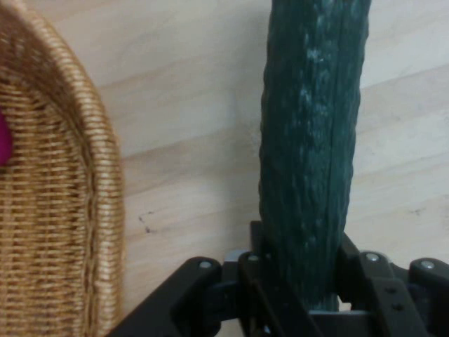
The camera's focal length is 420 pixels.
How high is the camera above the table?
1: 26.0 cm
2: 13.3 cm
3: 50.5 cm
1: 26.0 cm
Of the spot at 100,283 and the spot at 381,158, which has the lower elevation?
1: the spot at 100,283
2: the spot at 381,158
2: the spot at 381,158
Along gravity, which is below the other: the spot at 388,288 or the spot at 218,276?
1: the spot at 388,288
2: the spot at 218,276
2: the spot at 218,276
